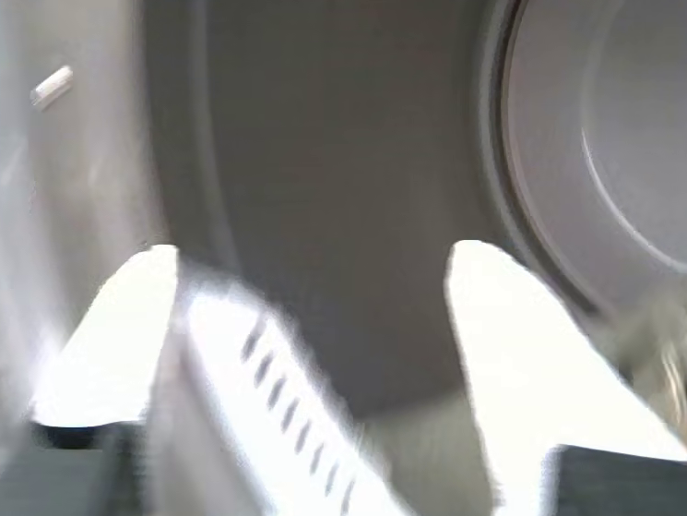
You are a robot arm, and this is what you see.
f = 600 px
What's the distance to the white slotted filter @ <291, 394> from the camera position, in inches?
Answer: About 8.9 in from the camera.
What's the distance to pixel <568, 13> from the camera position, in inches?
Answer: About 24.8 in from the camera.
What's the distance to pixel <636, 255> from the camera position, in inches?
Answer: About 26.0 in from the camera.
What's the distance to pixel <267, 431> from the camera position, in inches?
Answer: About 8.5 in from the camera.
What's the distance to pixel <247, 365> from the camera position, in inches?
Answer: About 8.7 in from the camera.
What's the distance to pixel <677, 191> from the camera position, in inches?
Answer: About 25.2 in from the camera.
